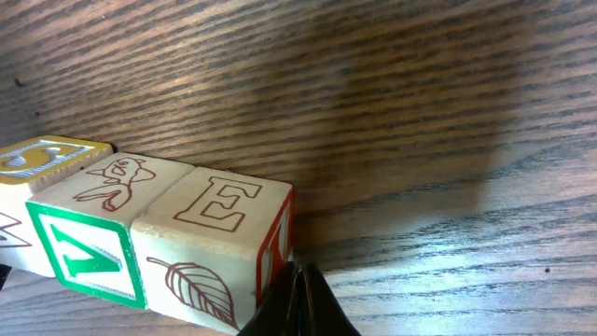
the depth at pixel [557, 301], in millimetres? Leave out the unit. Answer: 80
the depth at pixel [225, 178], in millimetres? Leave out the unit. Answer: 87
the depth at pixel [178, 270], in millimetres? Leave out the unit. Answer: 71
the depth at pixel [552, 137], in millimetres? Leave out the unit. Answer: 64
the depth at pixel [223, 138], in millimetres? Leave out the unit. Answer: 87
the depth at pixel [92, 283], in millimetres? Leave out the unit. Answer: 82
